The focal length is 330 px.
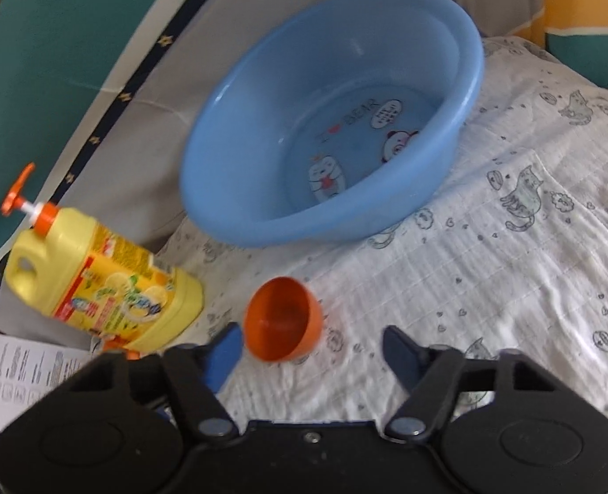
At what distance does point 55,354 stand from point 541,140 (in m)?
0.921

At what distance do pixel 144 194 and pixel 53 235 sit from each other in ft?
0.576

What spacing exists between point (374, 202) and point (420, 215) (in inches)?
3.54

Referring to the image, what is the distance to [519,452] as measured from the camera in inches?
1.58

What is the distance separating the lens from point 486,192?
0.205 m

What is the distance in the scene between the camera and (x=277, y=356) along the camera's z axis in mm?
231

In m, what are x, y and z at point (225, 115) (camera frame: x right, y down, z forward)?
(-0.083, -0.138, 0.320)

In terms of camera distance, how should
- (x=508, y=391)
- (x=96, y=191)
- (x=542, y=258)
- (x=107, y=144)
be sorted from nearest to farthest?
(x=508, y=391), (x=542, y=258), (x=107, y=144), (x=96, y=191)

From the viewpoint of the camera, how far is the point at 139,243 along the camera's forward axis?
440mm

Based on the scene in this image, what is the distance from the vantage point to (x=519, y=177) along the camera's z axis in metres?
0.192

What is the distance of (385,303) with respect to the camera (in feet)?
0.729

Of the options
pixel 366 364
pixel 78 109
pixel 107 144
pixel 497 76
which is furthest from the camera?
pixel 107 144

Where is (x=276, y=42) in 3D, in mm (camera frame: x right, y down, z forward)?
(-30, -214, 296)

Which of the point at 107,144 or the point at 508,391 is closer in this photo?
the point at 508,391

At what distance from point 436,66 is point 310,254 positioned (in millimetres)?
200

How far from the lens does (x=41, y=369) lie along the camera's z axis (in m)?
0.531

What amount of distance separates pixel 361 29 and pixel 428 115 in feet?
0.354

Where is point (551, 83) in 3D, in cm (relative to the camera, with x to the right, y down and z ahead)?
(21.3, -14.3, 19.6)

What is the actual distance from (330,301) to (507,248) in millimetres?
136

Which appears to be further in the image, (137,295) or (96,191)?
(96,191)

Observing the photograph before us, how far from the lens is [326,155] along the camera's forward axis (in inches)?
12.66

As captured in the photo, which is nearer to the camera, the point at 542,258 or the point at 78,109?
the point at 542,258

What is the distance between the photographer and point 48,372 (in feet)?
1.756
